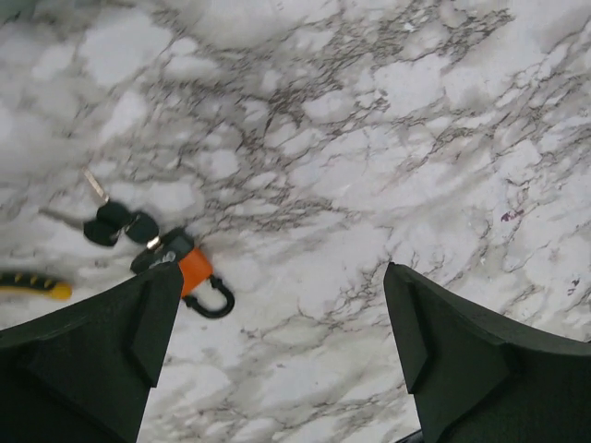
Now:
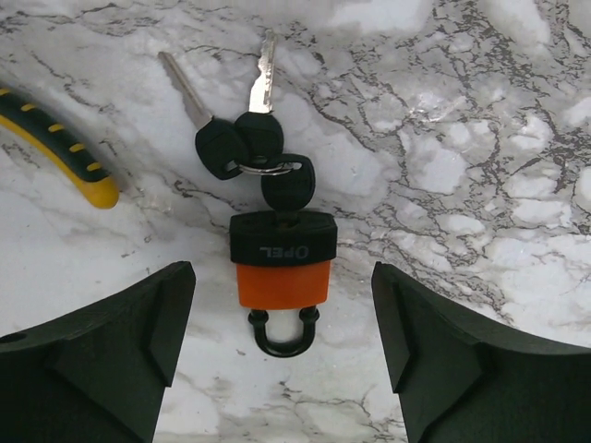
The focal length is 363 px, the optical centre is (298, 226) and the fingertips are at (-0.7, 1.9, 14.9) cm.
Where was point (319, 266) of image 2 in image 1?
[190, 255]
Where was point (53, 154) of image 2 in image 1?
[24, 289]
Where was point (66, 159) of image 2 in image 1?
[32, 286]
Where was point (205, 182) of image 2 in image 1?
[108, 252]
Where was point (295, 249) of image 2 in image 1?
[166, 256]
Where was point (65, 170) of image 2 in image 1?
[35, 292]
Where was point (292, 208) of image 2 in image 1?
[152, 238]
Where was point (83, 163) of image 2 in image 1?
[41, 284]
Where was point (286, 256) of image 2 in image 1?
[165, 262]
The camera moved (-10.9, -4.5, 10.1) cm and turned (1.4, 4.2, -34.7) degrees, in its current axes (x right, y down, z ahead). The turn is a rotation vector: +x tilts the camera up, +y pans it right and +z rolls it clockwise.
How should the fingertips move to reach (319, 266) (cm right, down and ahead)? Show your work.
In image 1: (190, 255)
Lens distortion: small
Without the rotation = (190, 255) rotated by (-1.4, -4.2, 34.7) degrees = (162, 188)
Shift in x = 162 - 319 = -157 px
Pixels from centre = 162 - 298 = -136 px
Depth = (focal length * move right - pixels from centre * move ahead) / shift = (363 * (-10.9) - (-136) * 10.1) / (-157) = (-3956.7 - (-1373.6)) / (-157) = -2583.1 / (-157) = 16.5 cm
Right of the camera = (x - centre x) * depth / focal length = (319 - 298) * 16.5 / 363 = 1.0 cm
Down from the camera = (y - centre y) * depth / focal length = (266 - 226) * 16.5 / 363 = 1.8 cm
From the fingertips = (right, down, depth) - fingertips = (1.0, 1.8, 16.5) - (-0.7, 1.9, 14.9) = (1.7, -0.1, 1.6) cm
Would the fingertips close on that exact spot? maybe
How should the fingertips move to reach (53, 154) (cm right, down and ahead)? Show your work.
In image 1: (24, 289)
Lens distortion: too large to triangulate
Estimated depth ≈ 13.5 cm
Right of the camera ≈ -9.3 cm
Down from the camera ≈ -2.7 cm
From the fingertips = (right, down, depth) - fingertips = (-9.3, -2.7, 13.5) - (-0.7, 1.9, 14.9) = (-8.6, -4.6, -1.4) cm
Would the fingertips close on that exact spot? no
